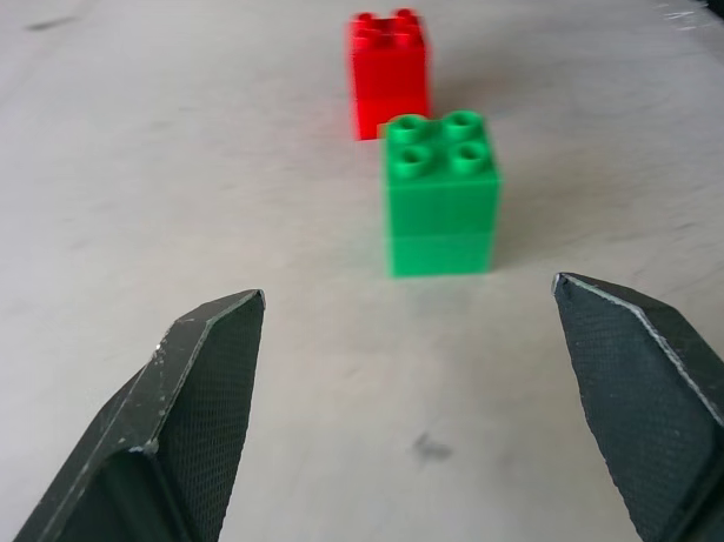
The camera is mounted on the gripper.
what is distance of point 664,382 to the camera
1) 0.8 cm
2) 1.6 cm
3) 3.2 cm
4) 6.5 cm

4

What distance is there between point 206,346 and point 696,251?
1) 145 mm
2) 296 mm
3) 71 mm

1

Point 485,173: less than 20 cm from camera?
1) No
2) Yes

2

